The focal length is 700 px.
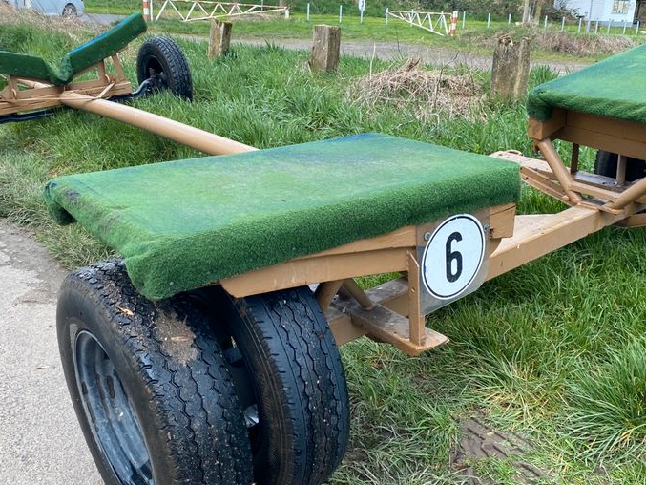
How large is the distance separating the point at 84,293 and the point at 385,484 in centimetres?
113

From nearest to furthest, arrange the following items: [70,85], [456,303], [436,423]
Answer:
[436,423] → [456,303] → [70,85]

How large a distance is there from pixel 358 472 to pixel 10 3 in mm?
13495

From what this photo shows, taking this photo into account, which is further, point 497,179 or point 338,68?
point 338,68

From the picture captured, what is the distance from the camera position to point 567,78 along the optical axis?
328 centimetres

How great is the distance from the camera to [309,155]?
2.50 meters

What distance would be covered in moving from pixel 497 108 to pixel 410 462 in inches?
159

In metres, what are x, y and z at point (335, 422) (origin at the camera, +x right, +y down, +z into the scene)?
(0.03, 0.47, 1.79)

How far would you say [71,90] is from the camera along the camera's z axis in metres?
6.31

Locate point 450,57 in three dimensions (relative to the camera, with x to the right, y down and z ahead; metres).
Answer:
(1.55, -2.25, 8.69)

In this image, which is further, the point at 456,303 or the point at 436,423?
the point at 456,303

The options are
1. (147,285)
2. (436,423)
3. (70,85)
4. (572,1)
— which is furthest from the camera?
(572,1)

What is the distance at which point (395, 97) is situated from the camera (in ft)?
19.5

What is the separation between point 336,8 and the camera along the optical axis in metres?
32.4

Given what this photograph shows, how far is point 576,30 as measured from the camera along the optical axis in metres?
22.6

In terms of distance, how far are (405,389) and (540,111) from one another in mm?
1415

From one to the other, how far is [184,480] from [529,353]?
1638 millimetres

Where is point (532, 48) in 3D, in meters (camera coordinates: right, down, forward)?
(5.12, -4.73, 17.48)

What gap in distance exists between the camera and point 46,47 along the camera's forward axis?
964 centimetres

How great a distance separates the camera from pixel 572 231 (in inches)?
116

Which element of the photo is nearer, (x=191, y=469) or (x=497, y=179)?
(x=191, y=469)

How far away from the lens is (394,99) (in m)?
5.85

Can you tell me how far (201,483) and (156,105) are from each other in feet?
16.9
